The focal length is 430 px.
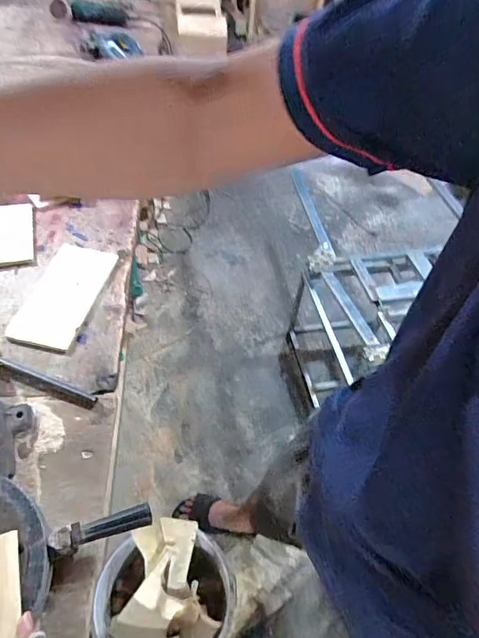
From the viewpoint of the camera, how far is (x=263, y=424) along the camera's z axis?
4.903ft

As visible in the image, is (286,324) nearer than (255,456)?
No

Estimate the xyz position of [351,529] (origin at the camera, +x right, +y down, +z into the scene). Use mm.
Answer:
(99, 186, 378)

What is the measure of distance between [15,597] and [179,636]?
1.995 ft

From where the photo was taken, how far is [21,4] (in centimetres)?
157.4

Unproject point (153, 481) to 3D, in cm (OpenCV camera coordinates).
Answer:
(-27.2, 51.3, 134.2)

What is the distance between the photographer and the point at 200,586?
1.005 meters

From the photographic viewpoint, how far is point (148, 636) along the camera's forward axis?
0.925 m

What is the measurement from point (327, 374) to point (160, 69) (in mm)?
1431

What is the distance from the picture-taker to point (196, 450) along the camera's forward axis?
1.434 meters

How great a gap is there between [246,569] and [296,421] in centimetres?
48.3

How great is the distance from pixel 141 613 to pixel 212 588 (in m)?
0.168

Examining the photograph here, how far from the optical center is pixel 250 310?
177.6 centimetres

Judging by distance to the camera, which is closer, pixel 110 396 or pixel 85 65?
pixel 110 396

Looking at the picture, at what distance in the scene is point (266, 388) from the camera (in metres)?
1.577

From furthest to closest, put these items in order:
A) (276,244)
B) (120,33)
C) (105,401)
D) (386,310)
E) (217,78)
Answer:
(276,244)
(120,33)
(386,310)
(105,401)
(217,78)

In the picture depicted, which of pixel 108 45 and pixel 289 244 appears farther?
pixel 289 244

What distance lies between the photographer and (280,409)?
1524mm

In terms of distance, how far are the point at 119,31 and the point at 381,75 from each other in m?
1.591

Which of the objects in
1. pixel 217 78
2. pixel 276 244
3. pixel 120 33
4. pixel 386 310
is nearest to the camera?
pixel 217 78

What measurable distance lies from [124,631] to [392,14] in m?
1.146

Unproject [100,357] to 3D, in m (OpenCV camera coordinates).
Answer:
(-0.242, 0.068, 0.745)

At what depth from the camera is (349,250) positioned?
2.151m
